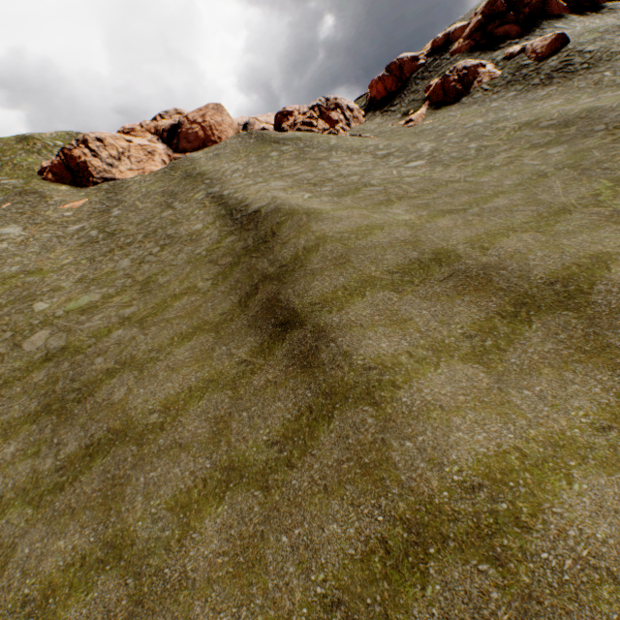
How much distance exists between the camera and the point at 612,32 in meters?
26.6

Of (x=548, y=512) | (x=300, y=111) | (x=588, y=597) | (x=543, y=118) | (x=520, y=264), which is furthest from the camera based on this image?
(x=300, y=111)

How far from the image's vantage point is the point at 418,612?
4586 millimetres

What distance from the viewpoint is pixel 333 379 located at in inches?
317

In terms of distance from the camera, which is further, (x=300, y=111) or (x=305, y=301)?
(x=300, y=111)

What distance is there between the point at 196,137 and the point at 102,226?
20.8 metres

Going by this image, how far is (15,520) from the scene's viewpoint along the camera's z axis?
27.2 ft

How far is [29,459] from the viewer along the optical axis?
32.1 feet

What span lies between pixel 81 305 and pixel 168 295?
5.41 meters

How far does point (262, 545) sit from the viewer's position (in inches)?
236

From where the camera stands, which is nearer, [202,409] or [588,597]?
[588,597]

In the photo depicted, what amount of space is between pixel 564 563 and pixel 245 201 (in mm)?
20089

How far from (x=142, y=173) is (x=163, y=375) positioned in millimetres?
34150

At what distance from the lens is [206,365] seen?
416 inches

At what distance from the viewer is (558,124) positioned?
63.4 feet

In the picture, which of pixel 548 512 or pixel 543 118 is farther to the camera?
pixel 543 118

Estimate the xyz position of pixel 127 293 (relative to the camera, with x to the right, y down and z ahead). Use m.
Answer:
(-9.61, -0.89, 16.31)

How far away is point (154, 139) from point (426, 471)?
4921 centimetres

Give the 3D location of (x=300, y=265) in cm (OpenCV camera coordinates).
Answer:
(-37, -177, 1243)

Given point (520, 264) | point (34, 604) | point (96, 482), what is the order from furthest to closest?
1. point (520, 264)
2. point (96, 482)
3. point (34, 604)

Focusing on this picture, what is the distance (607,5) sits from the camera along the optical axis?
35562mm

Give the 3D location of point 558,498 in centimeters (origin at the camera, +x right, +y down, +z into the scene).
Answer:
(405, 307, 505)

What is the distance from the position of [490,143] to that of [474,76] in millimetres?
17455
